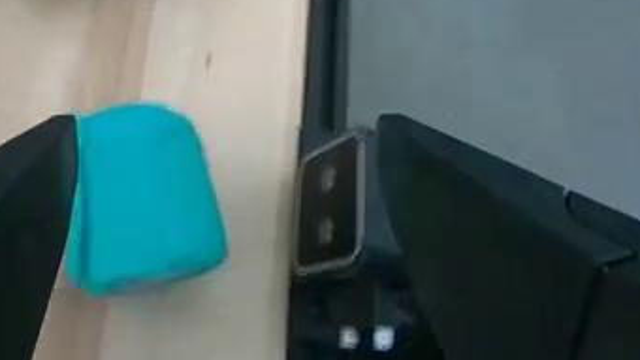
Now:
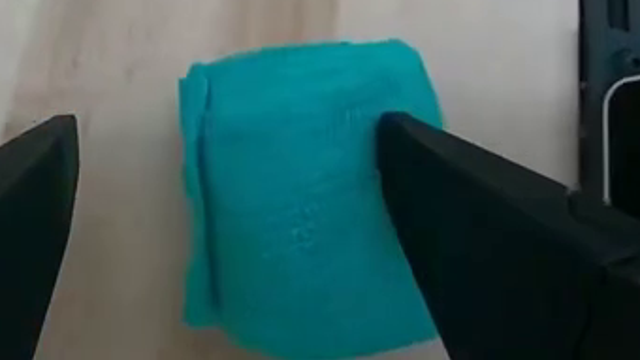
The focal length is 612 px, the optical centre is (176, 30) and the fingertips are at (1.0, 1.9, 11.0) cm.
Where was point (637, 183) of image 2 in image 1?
[308, 215]
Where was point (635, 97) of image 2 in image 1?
[311, 163]
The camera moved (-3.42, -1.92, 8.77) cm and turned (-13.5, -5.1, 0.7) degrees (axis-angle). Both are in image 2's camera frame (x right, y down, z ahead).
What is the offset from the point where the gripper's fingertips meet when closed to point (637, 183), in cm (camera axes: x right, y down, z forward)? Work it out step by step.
In image 1: (308, 215)
Lens distortion: small
With the camera's turn undone = (308, 215) rotated by (13.5, 5.1, -0.7) degrees = (361, 66)
Disparity in x = 361 - 637 = -276 px
Pixels from centre = 361 - 176 = 185 px
Depth = (focal length * move right - pixels from centre * move ahead) / disparity = (612 * (-3.42) - 185 * 8.77) / (-276) = (-2093.04 - 1622.45) / (-276) = -3715.49 / (-276) = 13.5 cm
Right of the camera = (x - centre x) * depth / focal length = (637 - 176) * 13.5 / 612 = 10.2 cm
Down from the camera = (y - centre y) * depth / focal length = (183 - 30) * 13.5 / 612 = 3.4 cm
From the fingertips = (right, down, depth) - fingertips = (10.2, 3.4, 13.5) - (1.0, 1.9, 11.0) = (9.2, 1.5, 2.5) cm
Would the fingertips close on that exact spot? no
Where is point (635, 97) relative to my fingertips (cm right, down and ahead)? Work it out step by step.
In image 1: (311, 163)
Lens distortion: small
With the camera's turn undone = (311, 163) rotated by (13.5, 5.1, -0.7) degrees = (367, 16)
Disparity in x = 367 - 635 = -268 px
Pixels from centre = 367 - 176 = 191 px
Depth = (focal length * move right - pixels from centre * move ahead) / disparity = (612 * (-3.42) - 191 * 8.77) / (-268) = (-2093.04 - 1675.07) / (-268) = -3768.11 / (-268) = 14.1 cm
Right of the camera = (x - centre x) * depth / focal length = (635 - 176) * 14.1 / 612 = 10.6 cm
Down from the camera = (y - centre y) * depth / focal length = (97 - 30) * 14.1 / 612 = 1.5 cm
From the fingertips = (right, down, depth) - fingertips = (10.6, 1.5, 14.1) - (1.0, 1.9, 11.0) = (9.6, -0.4, 3.1) cm
Would the fingertips close on that exact spot? no
